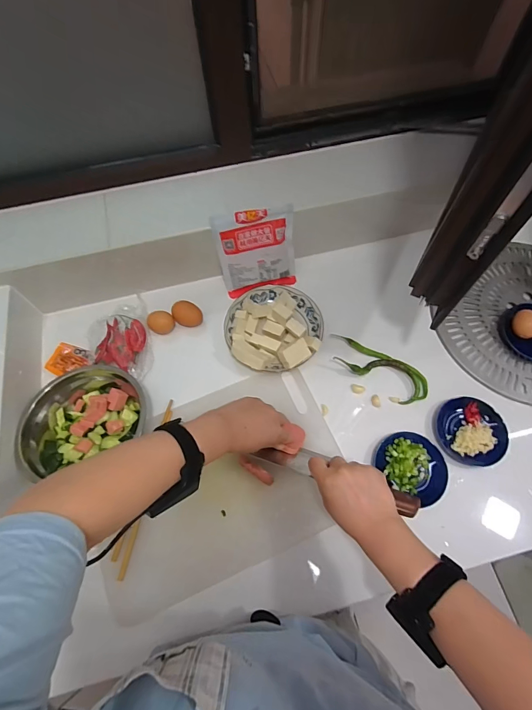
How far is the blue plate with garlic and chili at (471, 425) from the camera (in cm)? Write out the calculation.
Opposite edges: (434, 432), (507, 432)
True size ≈ 11.8 cm
Apparent size = 507 - 434 = 73 px
Focal length ≈ 360 px
Distance from the camera = focal length × true size / apparent size = 360 × 11.8 / 73 = 58.2 cm
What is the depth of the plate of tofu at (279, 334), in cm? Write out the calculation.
Opposite edges: (223, 329), (324, 329)
True size ≈ 17.9 cm
Apparent size = 324 - 223 = 101 px
Distance from the camera = focal length × true size / apparent size = 360 × 17.9 / 101 = 63.8 cm
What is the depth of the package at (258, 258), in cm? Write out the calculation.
Opposite edges: (247, 209), (265, 285)
True size ≈ 14.4 cm
Apparent size = √((265 - 247)² + (285 - 209)²) = 78 px
Distance from the camera = focal length × true size / apparent size = 360 × 14.4 / 78 = 66.5 cm
